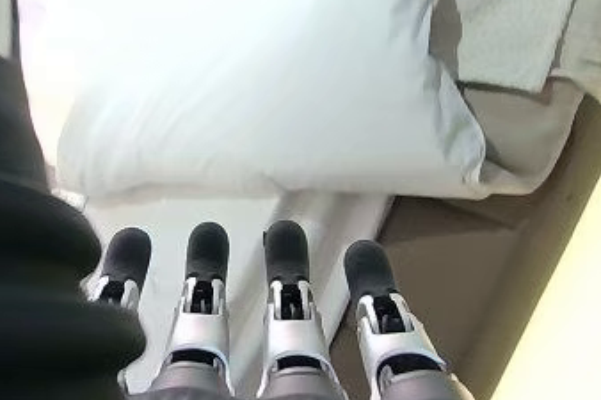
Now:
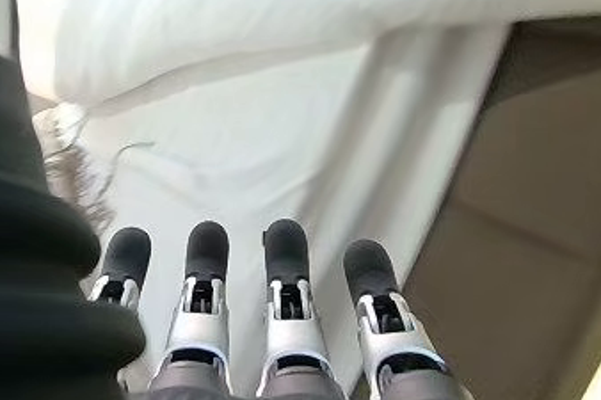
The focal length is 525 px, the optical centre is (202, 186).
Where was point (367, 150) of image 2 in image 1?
hidden
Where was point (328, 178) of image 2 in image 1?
[246, 302]
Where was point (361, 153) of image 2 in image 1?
hidden
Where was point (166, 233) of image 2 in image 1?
hidden
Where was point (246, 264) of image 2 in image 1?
hidden
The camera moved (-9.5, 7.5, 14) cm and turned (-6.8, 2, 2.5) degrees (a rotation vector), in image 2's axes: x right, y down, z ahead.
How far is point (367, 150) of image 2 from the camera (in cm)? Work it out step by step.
In image 1: hidden, so can't triangulate
Depth by eye ≈ 54.8 cm
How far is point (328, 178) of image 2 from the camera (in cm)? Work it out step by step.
In image 1: (246, 302)
Lens distortion: small
Corrected for the turn = (246, 302) rotated by (6.8, -2, -2.5) degrees = (230, 236)
Disparity in x = 230 - 328 = -98 px
Pixels from centre = 230 - 202 = 28 px
Depth = (focal length · move right - pixels from centre · move ahead) / disparity = (525 · (-9.5) - 28 · 14) / (-98) = (-4987.5 - 392) / (-98) = -5379.5 / (-98) = 54.9 cm
